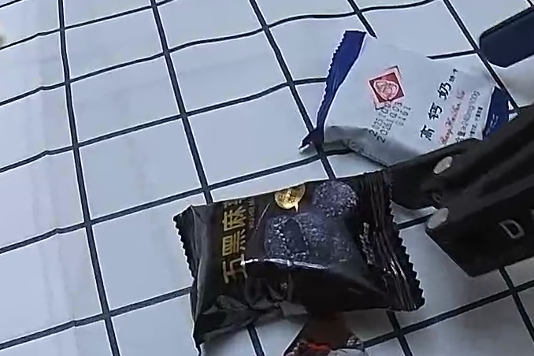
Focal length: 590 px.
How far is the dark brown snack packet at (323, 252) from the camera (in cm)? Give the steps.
Physical size: about 6.5 cm
Opposite edges: (193, 275), (401, 239)
Size in the image = sqrt((401 - 193)^2 + (275 - 239)^2) = 211 px
Depth = focal length * physical size / size in the image = 590 * 6.5 / 211 = 18.2 cm
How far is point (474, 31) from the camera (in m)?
0.266
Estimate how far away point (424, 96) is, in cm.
22.4
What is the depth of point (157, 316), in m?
0.192
